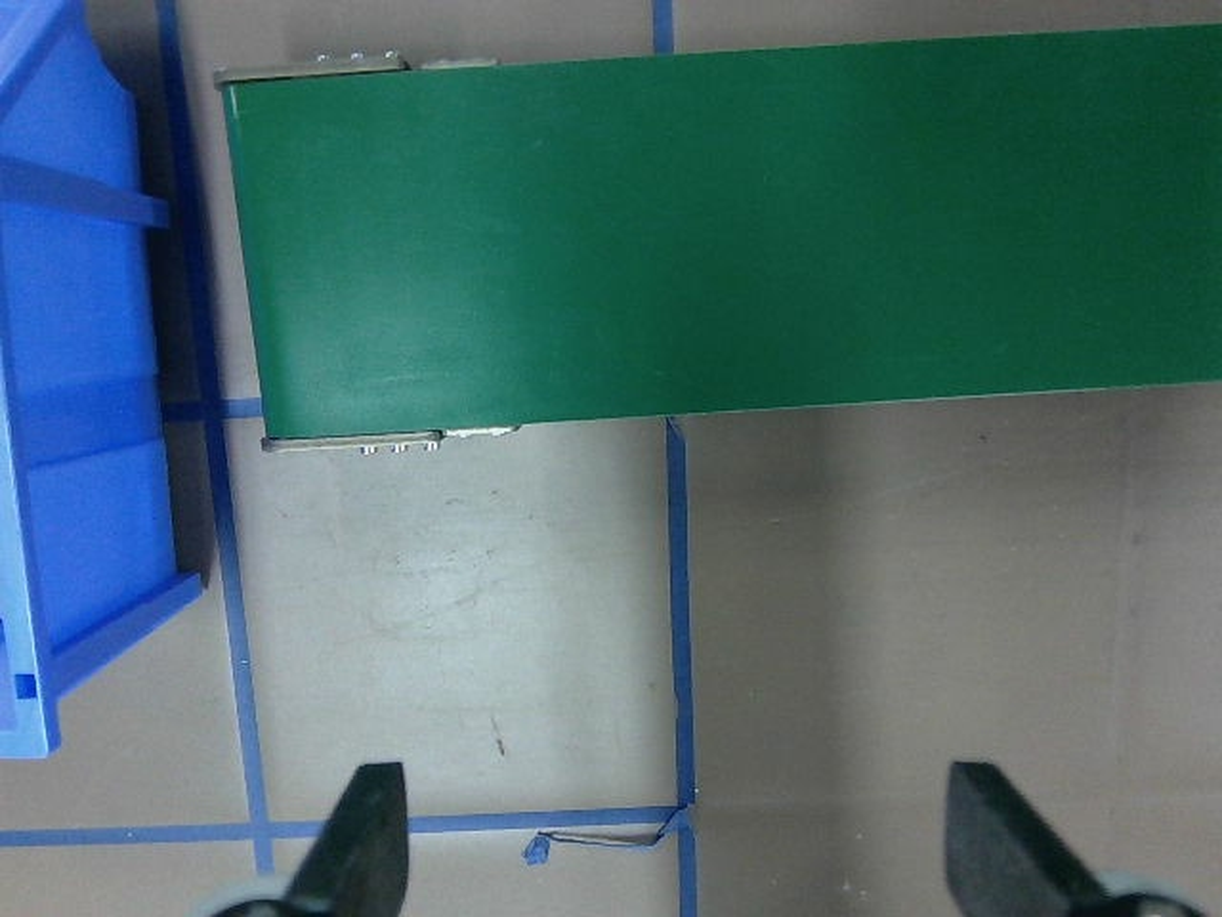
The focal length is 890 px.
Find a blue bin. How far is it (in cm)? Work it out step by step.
Pixel: (90, 577)
Edge pixels: (100, 60), (100, 667)
Size in pixels = 667 - 60 = 607 px
True size ~ 26.8 cm
Distance from the camera = focal length * true size / size in pixels = 890 * 26.8 / 607 = 39.3 cm
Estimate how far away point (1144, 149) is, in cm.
37.5
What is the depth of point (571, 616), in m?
0.480
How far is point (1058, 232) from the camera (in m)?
0.380
